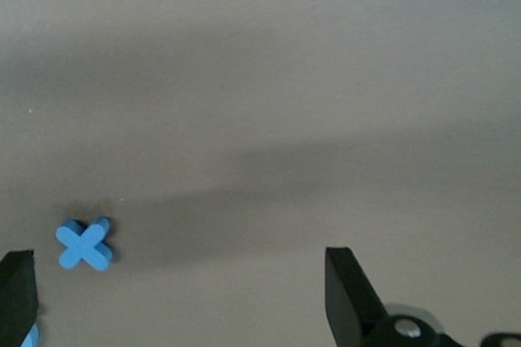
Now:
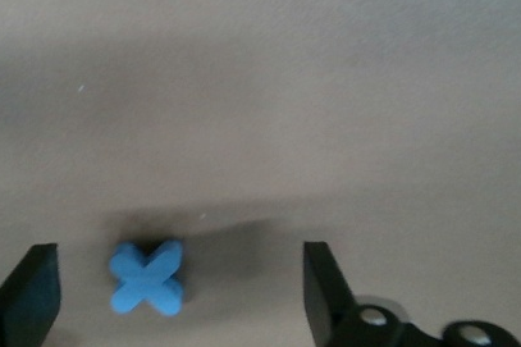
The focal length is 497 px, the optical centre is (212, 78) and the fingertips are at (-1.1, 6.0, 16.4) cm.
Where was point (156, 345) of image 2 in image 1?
[95, 292]
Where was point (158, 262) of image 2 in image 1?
[89, 232]
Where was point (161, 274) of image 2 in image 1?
[92, 241]
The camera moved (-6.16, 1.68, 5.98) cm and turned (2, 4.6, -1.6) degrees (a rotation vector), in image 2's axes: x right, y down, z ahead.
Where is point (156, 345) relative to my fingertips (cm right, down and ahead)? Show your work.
Match in image 1: (95, 292)
Lens distortion: small
Without the rotation = (95, 292) rotated by (-2, -4.6, 1.6) degrees = (43, 314)
Parallax in x = 43 - 156 = -113 px
Pixels from centre = 43 - 212 = -169 px
Depth = (focal length * move right - pixels from centre * move ahead) / parallax = (497 * (-6.16) - (-169) * 5.98) / (-113) = (-3061.52 - (-1010.62)) / (-113) = -2050.9 / (-113) = 18.1 cm
Right of the camera = (x - centre x) * depth / focal length = (156 - 212) * 18.1 / 497 = -2.0 cm
Down from the camera = (y - centre y) * depth / focal length = (345 - 78) * 18.1 / 497 = 9.7 cm
Offset = (right, down, depth) - fingertips = (-2.0, 9.7, 18.1) - (-1.1, 6.0, 16.4) = (-0.9, 3.7, 1.7) cm
Is that point where the fingertips would close? no
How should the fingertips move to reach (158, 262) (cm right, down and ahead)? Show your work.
Match in image 1: (89, 232)
Lens distortion: small
Without the rotation = (89, 232) rotated by (-2, -4.6, 1.6) degrees = (39, 251)
Parallax in x = 39 - 158 = -119 px
Pixels from centre = 39 - 212 = -173 px
Depth = (focal length * move right - pixels from centre * move ahead) / parallax = (497 * (-6.16) - (-173) * 5.98) / (-119) = (-3061.52 - (-1034.54)) / (-119) = -2026.98 / (-119) = 17.0 cm
Right of the camera = (x - centre x) * depth / focal length = (158 - 212) * 17.0 / 497 = -1.8 cm
Down from the camera = (y - centre y) * depth / focal length = (262 - 78) * 17.0 / 497 = 6.3 cm
Offset = (right, down, depth) - fingertips = (-1.8, 6.3, 17.0) - (-1.1, 6.0, 16.4) = (-0.7, 0.3, 0.6) cm
Is that point where the fingertips would close? maybe
